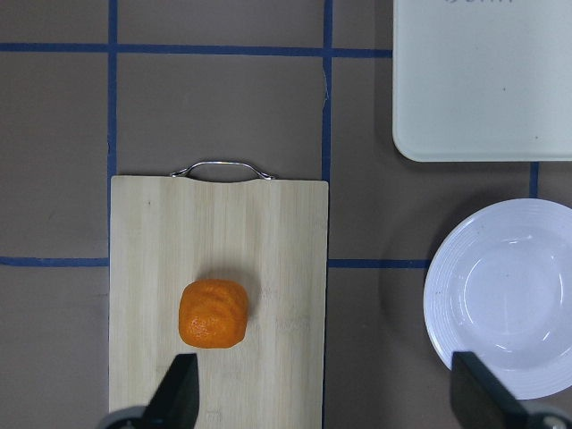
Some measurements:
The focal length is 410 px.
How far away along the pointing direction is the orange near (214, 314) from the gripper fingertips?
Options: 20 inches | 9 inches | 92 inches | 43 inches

9 inches

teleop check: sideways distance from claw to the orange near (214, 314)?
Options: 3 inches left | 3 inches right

3 inches left

